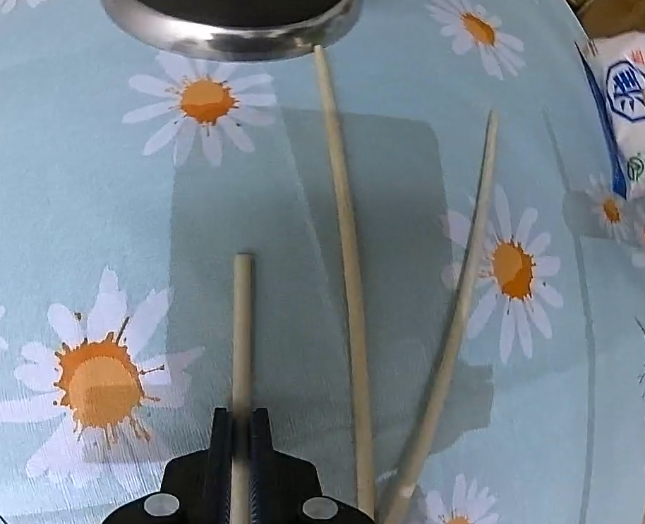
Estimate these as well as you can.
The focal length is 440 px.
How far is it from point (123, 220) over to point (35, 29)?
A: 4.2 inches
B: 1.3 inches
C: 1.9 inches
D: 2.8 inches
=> A
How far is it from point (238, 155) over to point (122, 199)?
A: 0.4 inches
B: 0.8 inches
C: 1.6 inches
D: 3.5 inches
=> C
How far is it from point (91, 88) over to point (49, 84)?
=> 0.7 inches
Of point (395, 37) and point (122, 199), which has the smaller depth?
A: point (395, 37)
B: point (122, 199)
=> B
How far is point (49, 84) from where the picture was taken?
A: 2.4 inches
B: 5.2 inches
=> B
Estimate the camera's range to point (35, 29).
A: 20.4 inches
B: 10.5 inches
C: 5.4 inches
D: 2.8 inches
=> C
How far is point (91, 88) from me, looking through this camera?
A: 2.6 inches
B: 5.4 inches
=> B
